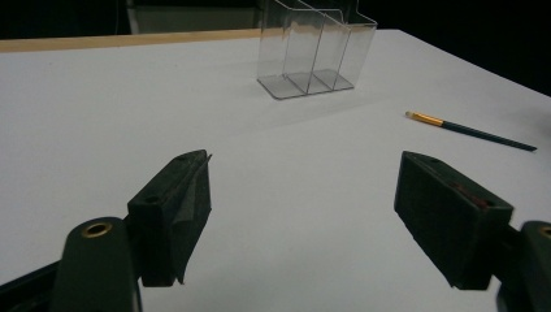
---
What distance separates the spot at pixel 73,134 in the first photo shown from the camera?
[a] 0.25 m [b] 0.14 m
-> a
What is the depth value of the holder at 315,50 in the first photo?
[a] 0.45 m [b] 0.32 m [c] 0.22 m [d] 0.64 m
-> b
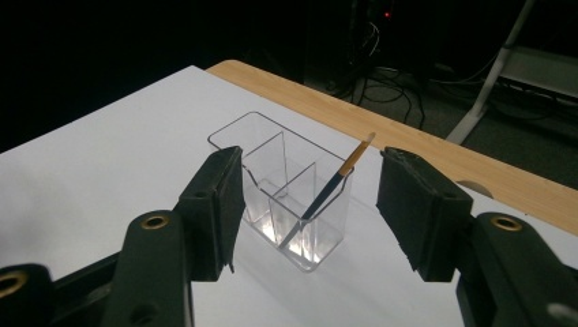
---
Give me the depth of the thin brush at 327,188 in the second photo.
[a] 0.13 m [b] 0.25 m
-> b
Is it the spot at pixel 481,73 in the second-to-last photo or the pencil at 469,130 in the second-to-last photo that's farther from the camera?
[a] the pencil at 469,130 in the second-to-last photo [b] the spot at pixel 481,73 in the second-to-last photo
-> b
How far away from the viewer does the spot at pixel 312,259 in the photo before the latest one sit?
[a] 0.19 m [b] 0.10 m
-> a
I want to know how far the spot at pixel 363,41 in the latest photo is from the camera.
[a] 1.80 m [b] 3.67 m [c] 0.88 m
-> a
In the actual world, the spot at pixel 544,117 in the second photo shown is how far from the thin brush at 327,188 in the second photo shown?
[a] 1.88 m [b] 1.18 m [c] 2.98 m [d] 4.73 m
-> a
